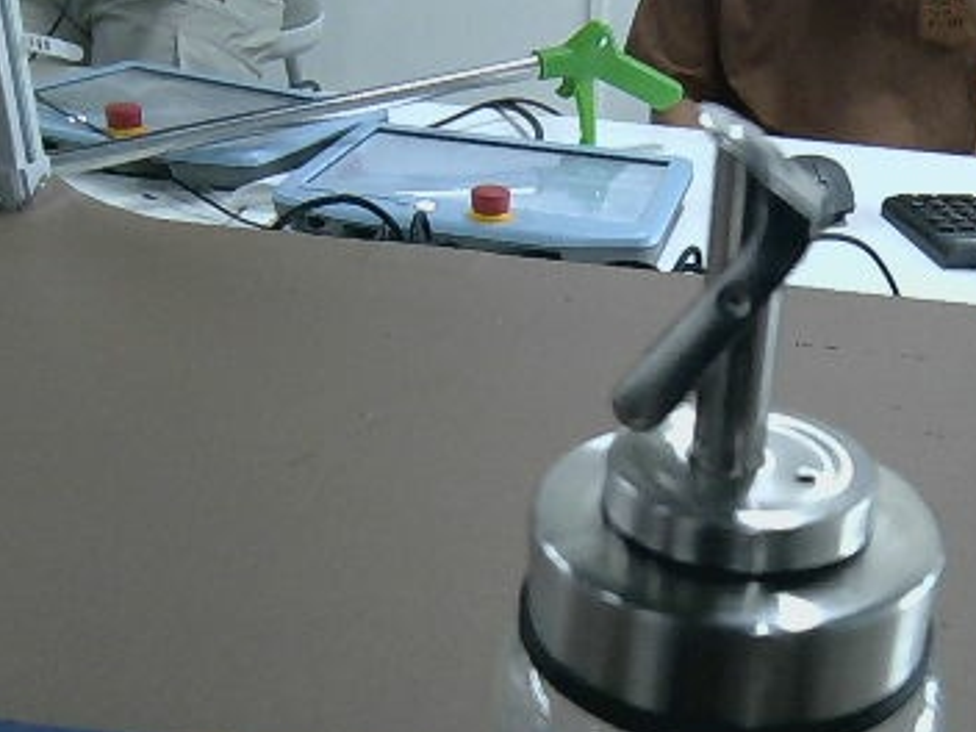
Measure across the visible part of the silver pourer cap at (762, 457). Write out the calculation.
True span ≈ 4.3 cm
Opposite edges: (617, 394), (939, 536)
Span in the image = √((939 - 617)² + (536 - 394)²) = 352 px
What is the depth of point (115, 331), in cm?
56.9
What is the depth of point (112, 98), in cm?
113.9
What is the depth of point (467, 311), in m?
0.619
